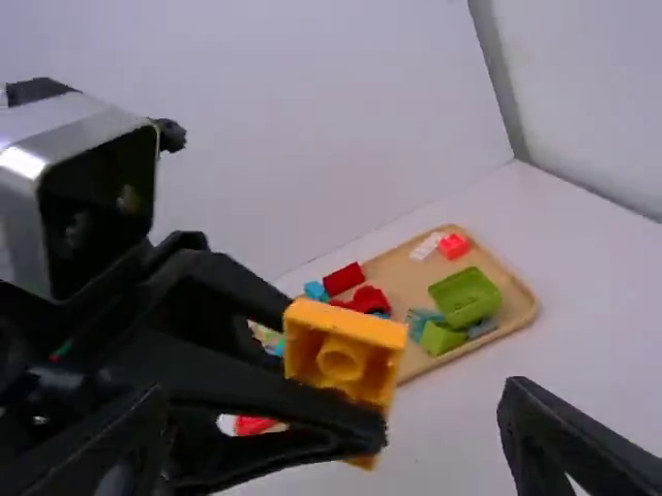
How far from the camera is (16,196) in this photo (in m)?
0.087

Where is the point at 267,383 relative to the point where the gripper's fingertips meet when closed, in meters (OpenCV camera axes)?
(-0.019, 0.003, 0.022)

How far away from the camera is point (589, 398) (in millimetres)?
334

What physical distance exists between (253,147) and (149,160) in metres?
0.614

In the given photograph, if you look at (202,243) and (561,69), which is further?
(561,69)

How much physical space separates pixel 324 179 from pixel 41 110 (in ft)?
2.148

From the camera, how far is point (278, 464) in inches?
5.08

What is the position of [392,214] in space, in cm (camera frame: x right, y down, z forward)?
(11.6, -7.4, 78.2)

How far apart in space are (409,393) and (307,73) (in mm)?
519

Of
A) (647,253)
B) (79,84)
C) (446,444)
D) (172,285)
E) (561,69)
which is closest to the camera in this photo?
(172,285)

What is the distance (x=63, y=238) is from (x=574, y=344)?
0.418 m

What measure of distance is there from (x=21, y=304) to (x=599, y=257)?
0.520 meters

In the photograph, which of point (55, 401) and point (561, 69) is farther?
point (561, 69)

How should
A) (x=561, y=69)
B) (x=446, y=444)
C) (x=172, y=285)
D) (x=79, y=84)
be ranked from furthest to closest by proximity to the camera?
1. (x=79, y=84)
2. (x=561, y=69)
3. (x=446, y=444)
4. (x=172, y=285)

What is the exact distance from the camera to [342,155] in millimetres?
728

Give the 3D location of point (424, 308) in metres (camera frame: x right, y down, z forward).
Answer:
(0.113, 0.068, 0.497)

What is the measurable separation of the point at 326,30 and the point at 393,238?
36.0 cm

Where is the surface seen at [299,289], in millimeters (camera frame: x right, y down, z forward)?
(-59, 67, 734)

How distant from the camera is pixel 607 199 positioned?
1.897 feet

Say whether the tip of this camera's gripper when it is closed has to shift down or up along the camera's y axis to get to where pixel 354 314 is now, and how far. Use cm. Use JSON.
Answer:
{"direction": "up", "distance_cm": 1.8}

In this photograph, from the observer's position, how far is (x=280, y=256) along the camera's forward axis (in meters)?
0.799

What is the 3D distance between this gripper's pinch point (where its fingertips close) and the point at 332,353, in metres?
0.016

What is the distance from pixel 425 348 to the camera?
1.511 ft

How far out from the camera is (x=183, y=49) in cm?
63.5

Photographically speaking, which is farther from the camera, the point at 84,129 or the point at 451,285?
the point at 451,285

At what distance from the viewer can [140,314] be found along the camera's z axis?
0.424 ft

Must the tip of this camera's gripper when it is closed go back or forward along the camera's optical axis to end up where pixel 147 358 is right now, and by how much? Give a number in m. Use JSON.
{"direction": "forward", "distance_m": 0.020}
